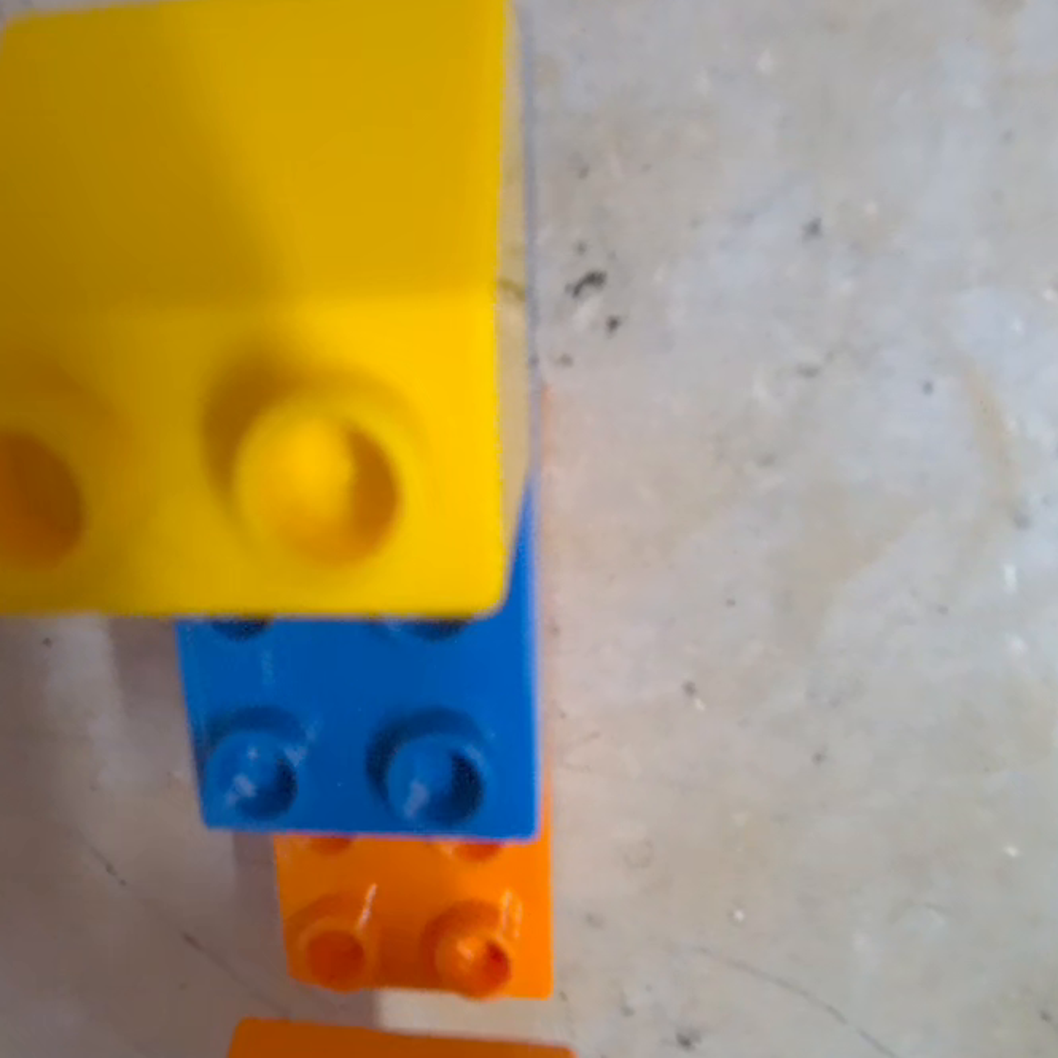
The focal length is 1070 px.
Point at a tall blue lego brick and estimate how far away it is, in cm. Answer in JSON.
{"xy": [357, 721], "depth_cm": 9.1}
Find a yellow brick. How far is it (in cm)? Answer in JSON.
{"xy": [220, 323], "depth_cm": 5.2}
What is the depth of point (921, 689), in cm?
12.2
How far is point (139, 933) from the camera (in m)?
0.153
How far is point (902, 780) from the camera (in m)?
0.126
